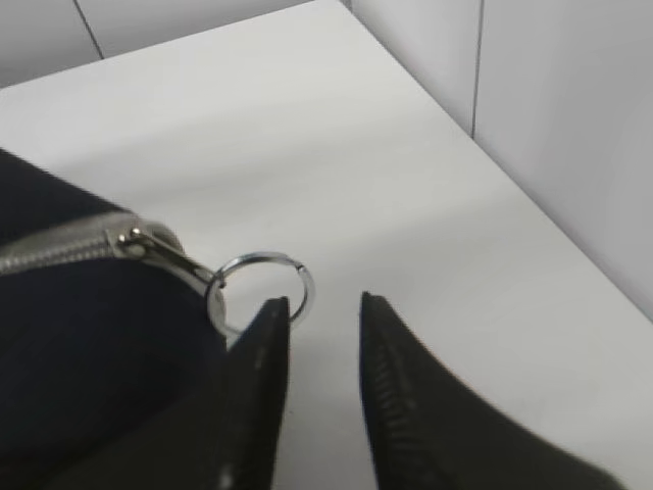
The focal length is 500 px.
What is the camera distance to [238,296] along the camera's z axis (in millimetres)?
352

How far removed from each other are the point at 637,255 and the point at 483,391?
0.121 meters

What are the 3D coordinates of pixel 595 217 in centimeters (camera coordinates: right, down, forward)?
(16.8, -0.5, 31.9)

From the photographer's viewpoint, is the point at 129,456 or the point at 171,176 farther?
the point at 171,176

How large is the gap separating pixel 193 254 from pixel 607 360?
0.944 ft

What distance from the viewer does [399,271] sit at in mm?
341

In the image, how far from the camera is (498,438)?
0.066 m

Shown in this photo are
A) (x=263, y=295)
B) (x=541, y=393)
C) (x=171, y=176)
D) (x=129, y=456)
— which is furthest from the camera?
(x=171, y=176)

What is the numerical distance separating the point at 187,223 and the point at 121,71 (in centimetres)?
37.9

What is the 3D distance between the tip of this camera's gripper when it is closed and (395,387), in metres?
0.043

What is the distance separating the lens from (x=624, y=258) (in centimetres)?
30.1

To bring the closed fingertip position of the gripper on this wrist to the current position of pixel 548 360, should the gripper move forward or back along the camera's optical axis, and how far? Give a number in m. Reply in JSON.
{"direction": "forward", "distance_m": 0.153}

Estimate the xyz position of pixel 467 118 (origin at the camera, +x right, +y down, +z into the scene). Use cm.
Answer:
(12.8, -10.0, 46.5)

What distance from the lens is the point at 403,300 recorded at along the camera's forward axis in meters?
0.322

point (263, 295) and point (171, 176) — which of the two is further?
point (171, 176)

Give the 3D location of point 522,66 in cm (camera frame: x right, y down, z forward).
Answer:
(13.7, -11.3, 35.6)

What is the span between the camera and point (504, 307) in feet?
1.000

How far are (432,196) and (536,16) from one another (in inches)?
5.53

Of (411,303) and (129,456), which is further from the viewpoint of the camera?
(411,303)

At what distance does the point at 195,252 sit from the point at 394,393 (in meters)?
0.337

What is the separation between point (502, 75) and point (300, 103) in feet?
0.742

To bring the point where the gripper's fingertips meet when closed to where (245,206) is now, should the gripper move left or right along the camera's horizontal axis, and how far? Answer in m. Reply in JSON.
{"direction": "left", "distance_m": 0.070}

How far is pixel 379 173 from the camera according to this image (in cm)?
42.8

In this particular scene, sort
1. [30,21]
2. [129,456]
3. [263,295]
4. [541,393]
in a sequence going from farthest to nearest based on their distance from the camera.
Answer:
[30,21]
[263,295]
[541,393]
[129,456]

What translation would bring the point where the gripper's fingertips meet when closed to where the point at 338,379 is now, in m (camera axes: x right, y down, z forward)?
(0.006, 0.062, 0.166)

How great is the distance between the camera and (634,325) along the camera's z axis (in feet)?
0.924

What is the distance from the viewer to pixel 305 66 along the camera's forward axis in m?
0.605
